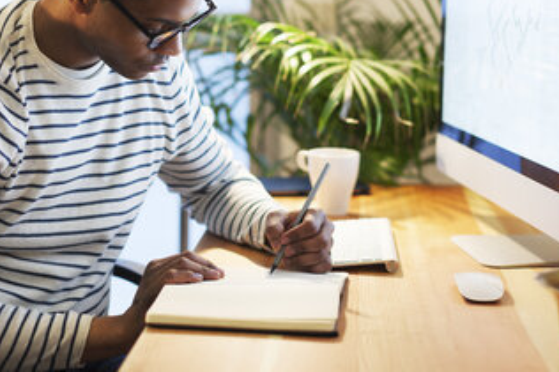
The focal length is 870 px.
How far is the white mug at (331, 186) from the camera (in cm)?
166.8
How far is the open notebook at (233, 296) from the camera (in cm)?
111.8
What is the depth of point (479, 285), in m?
1.206
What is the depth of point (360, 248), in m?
1.422
